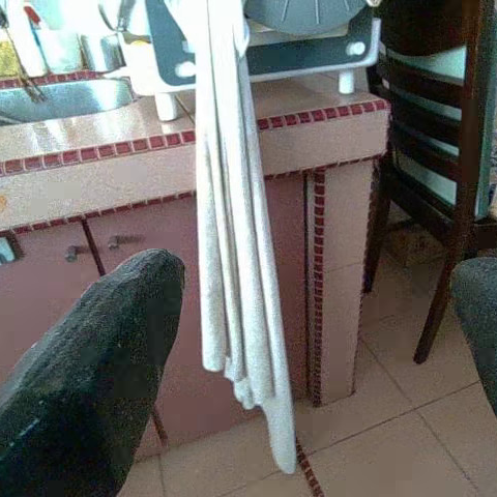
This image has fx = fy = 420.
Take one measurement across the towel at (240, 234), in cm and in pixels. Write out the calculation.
Actual span ≈ 9.9 cm
Edge pixels: (199, 240), (271, 231)
Span in pixels = √((271 - 199)² + (240 - 231)²) = 73 px
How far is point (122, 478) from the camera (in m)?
0.071
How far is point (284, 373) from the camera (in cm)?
70.5
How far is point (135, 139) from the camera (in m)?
0.508
